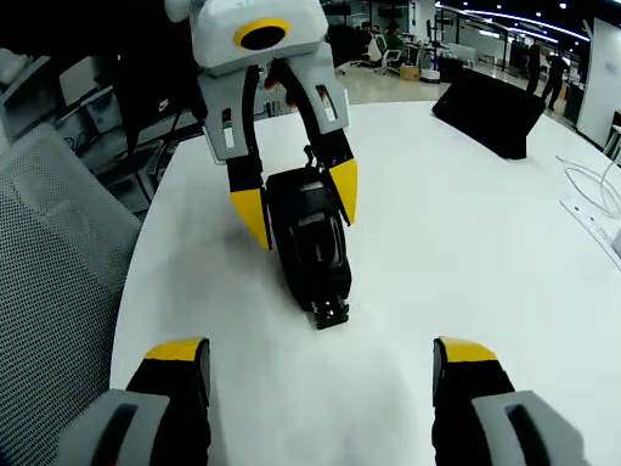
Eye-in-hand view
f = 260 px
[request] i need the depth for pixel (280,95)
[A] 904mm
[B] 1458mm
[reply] [A] 904mm
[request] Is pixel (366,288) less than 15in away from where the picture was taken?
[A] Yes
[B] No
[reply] [A] Yes
